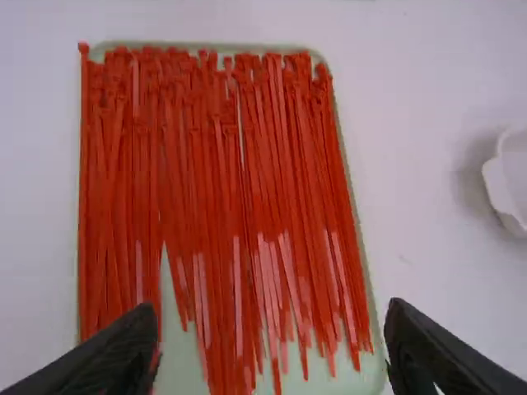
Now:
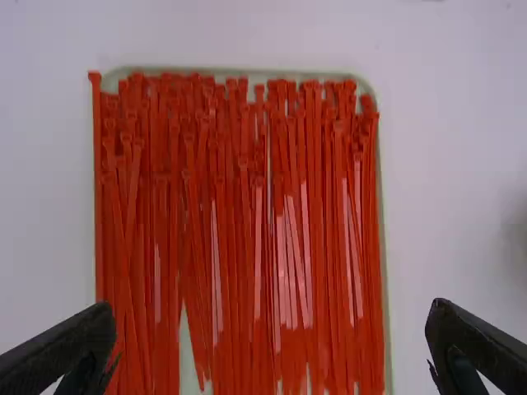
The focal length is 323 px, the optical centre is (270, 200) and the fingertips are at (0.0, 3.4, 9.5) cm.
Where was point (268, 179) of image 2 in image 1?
[239, 129]
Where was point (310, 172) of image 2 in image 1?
[276, 122]
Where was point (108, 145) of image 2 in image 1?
[94, 99]
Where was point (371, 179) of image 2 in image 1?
[331, 124]
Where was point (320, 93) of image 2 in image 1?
[280, 61]
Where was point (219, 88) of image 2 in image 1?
[192, 59]
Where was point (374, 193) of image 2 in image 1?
[335, 138]
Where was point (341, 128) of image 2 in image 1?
[300, 88]
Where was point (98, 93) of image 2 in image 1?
[86, 60]
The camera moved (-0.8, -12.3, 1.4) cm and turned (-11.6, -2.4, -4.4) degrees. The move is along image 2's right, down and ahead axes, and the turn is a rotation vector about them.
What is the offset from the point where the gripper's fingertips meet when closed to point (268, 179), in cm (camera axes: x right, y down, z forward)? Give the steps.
Same point in image 1: (239, 129)
Lens distortion: small
Corrected for the turn = (239, 129) rotated by (11.6, 2.4, 4.4) degrees = (259, 55)
Parallax in y = 55 - 179 = -124 px
Pixels from centre = 55 - 200 = -145 px
Depth = (focal length * move down - pixels from centre * move ahead) / parallax = (323 * (-12.3) - (-145) * 1.4) / (-124) = (-3972.9 - (-203)) / (-124) = -3769.9 / (-124) = 30.4 cm
Right of the camera = (x - centre x) * depth / focal length = (268 - 270) * 30.4 / 323 = -0.2 cm
Down from the camera = (y - centre y) * depth / focal length = (179 - 200) * 30.4 / 323 = -2.0 cm
From the fingertips = (right, down, depth) - fingertips = (-0.2, -2.0, 30.4) - (0.0, 3.4, 9.5) = (-0.2, -5.4, 20.9) cm
Between the fingers? no
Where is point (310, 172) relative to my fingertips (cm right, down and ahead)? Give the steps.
Same point in image 1: (276, 122)
Lens distortion: small
Corrected for the turn = (276, 122) rotated by (11.6, 2.4, 4.4) degrees = (300, 49)
Parallax in y = 49 - 172 = -123 px
Pixels from centre = 49 - 200 = -151 px
Depth = (focal length * move down - pixels from centre * move ahead) / parallax = (323 * (-12.3) - (-151) * 1.4) / (-123) = (-3972.9 - (-211.4)) / (-123) = -3761.5 / (-123) = 30.6 cm
Right of the camera = (x - centre x) * depth / focal length = (310 - 270) * 30.6 / 323 = 3.8 cm
Down from the camera = (y - centre y) * depth / focal length = (172 - 200) * 30.6 / 323 = -2.7 cm
From the fingertips = (right, down, depth) - fingertips = (3.8, -2.7, 30.6) - (0.0, 3.4, 9.5) = (3.8, -6.1, 21.1) cm
Between the fingers? no
